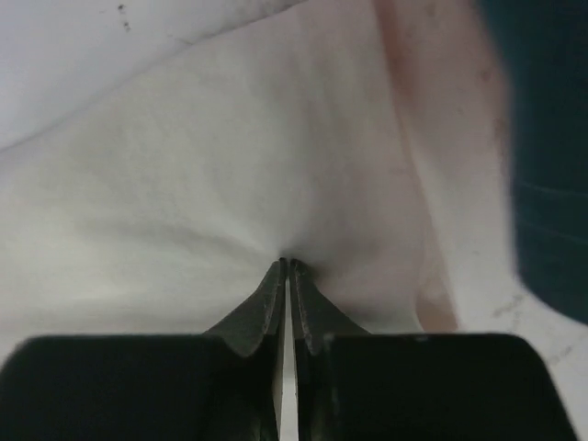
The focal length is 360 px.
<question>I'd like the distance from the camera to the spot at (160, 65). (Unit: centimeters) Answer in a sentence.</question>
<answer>The distance between the lens and the spot at (160, 65) is 13.7 cm.</answer>
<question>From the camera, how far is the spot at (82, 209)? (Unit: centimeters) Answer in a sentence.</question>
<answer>The camera is separated from the spot at (82, 209) by 15.9 cm.</answer>
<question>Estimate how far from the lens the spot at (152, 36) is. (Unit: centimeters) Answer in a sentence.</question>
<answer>From the viewpoint of this photo, the spot at (152, 36) is 13.4 cm away.</answer>
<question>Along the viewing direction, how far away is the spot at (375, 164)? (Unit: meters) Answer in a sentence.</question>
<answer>The spot at (375, 164) is at a depth of 0.139 m.</answer>
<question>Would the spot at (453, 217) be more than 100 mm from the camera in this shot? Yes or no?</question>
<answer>Yes.</answer>
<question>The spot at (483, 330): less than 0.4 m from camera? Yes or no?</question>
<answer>Yes.</answer>
